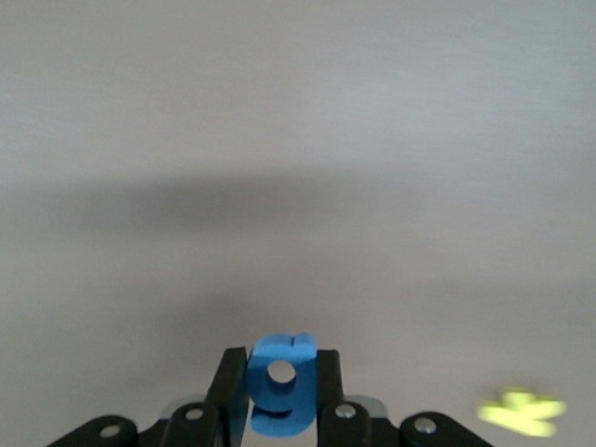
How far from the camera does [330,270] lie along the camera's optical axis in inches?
9.61

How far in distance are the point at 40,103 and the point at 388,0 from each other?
18.0 centimetres

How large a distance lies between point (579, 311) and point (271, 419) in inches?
7.14

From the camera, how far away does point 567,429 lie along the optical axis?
254mm

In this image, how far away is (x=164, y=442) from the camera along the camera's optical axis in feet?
0.35

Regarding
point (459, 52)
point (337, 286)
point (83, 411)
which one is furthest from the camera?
point (83, 411)

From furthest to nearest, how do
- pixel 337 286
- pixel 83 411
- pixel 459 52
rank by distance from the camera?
pixel 83 411, pixel 337 286, pixel 459 52

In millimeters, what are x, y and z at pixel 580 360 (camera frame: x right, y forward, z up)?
(152, 247, -74)

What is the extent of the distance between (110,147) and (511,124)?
0.20 metres

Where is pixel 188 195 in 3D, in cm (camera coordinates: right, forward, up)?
(-5.6, 24.0, 1.4)

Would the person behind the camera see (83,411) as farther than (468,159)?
Yes

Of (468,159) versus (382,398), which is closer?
(468,159)

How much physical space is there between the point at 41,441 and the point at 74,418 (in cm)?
2.4

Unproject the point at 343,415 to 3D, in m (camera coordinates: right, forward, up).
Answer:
(0.011, 0.116, -0.047)

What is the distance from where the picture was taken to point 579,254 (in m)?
0.24

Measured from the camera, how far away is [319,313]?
24.9 cm

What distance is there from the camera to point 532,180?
0.23m

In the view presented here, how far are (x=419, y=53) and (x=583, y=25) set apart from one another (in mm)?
80

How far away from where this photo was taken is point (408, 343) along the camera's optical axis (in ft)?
0.82

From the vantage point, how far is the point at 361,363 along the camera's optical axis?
0.25m

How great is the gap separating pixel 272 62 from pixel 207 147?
53mm

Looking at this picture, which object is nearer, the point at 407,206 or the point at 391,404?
the point at 407,206

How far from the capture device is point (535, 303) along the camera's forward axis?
0.24 m
